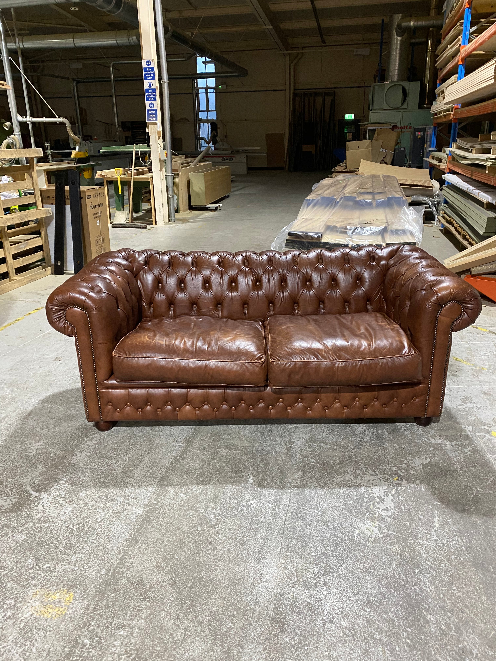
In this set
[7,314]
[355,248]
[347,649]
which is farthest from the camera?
[7,314]

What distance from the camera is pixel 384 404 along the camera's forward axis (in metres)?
2.20

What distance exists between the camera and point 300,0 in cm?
1105

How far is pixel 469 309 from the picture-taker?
6.83 feet

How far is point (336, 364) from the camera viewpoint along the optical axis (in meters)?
2.05

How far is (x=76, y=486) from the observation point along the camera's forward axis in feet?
6.36

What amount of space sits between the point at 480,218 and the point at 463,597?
4207mm

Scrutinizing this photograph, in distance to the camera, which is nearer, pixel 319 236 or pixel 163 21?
pixel 319 236

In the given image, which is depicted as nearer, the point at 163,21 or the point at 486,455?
the point at 486,455

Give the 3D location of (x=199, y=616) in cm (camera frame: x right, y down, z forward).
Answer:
(-14, 85, 139)

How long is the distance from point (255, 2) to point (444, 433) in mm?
11085

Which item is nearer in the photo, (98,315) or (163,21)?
(98,315)

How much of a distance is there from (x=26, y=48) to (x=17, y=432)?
1249 centimetres

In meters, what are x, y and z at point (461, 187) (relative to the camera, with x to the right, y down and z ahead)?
(2.60, -1.75, 5.70)

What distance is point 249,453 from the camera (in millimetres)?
2148

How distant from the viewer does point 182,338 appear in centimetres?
215

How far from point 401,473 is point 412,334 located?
24.8 inches

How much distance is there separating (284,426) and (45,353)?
183 centimetres

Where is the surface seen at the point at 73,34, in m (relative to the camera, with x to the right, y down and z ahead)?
(-4.22, -7.17, 11.32)

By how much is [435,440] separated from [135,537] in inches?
55.8

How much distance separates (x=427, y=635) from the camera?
52.4 inches

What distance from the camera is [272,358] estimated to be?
207cm

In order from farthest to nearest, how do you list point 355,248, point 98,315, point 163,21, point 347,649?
point 163,21 > point 355,248 > point 98,315 > point 347,649
